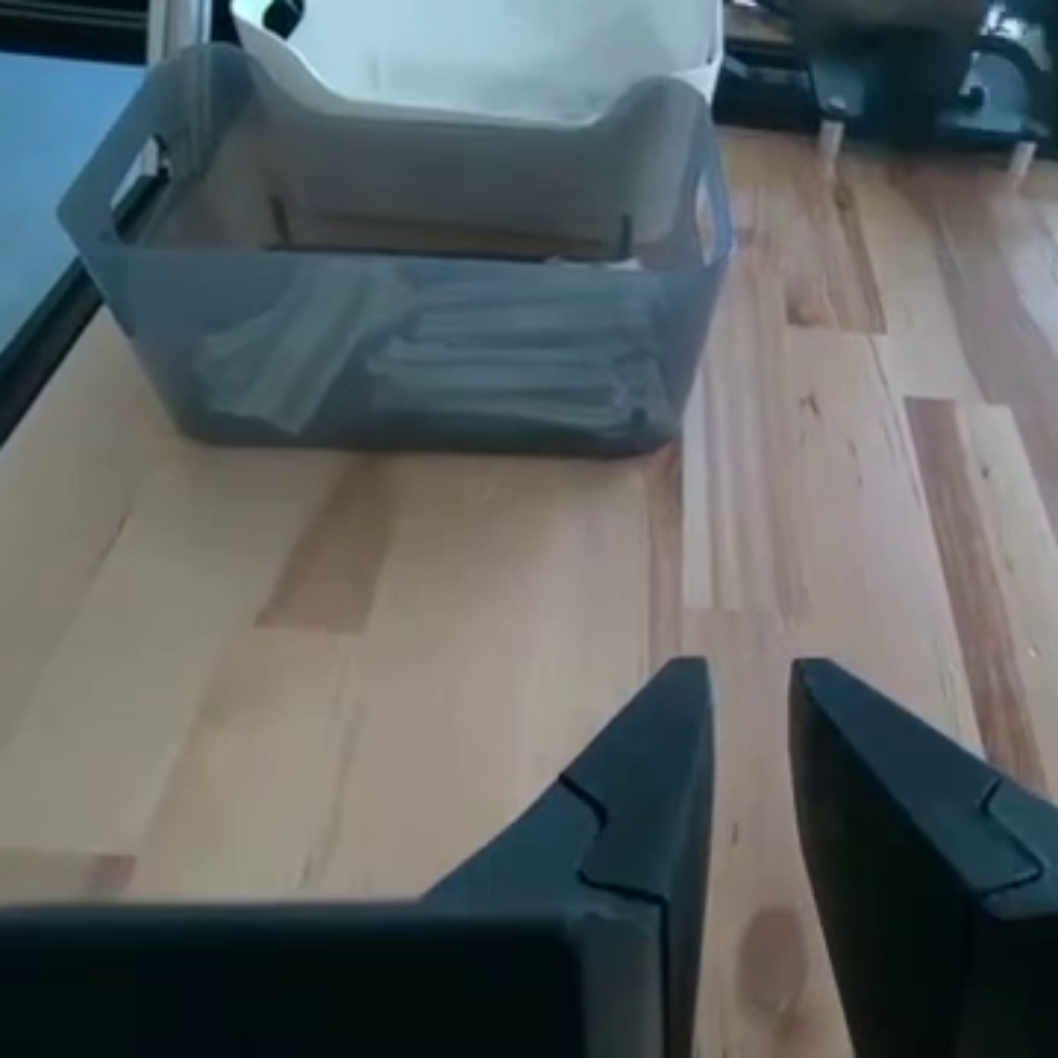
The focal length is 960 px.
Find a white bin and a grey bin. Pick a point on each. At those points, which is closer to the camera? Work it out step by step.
White bin: pixel (498, 60), depth ≈ 47.9 cm
Grey bin: pixel (395, 283), depth ≈ 28.0 cm
Compare the depths: 28.0 < 47.9
Closer to the camera: grey bin
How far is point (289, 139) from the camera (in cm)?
37.4
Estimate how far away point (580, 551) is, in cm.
30.6
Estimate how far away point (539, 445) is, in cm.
33.0
